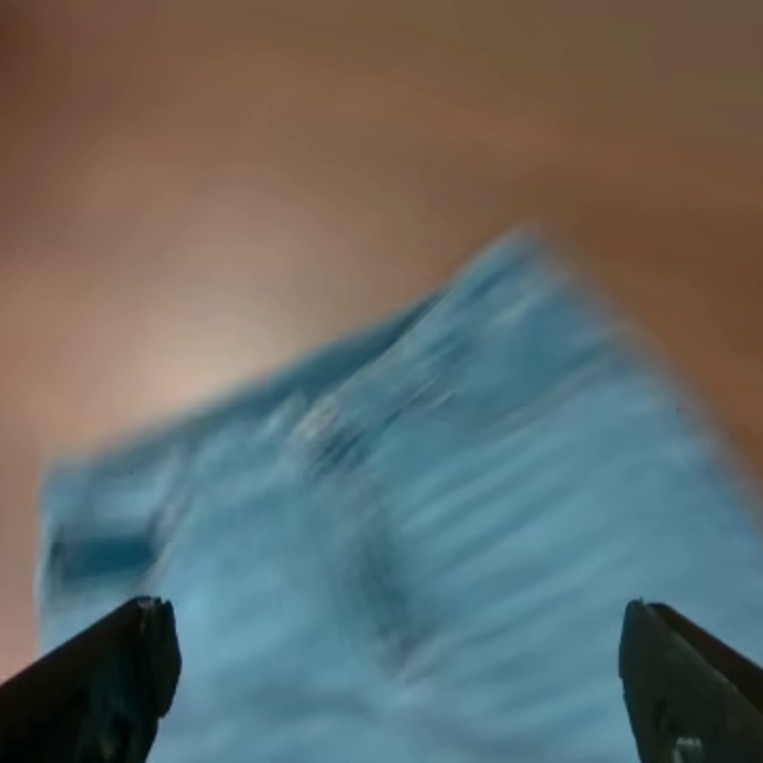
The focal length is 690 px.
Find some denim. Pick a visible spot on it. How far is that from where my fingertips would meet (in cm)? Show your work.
Where the fingertips would meet: at (396, 631), depth ~ 9.5 cm
Denim: at (401, 522), depth ~ 41.4 cm
Ahead = object depth - fingertip depth = 41.4 - 9.5 = 31.9 cm
Right of the fingertips ~ 0.2 cm
Down from the fingertips ~ 5.1 cm
Straight-line distance = sqrt(ahead**2 + right**2 + down**2) = sqrt(31.9**2 + 0.2**2 + 5.1**2) = 32.3 cm
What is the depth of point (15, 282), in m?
0.541
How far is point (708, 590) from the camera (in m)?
0.372
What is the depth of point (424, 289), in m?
0.476
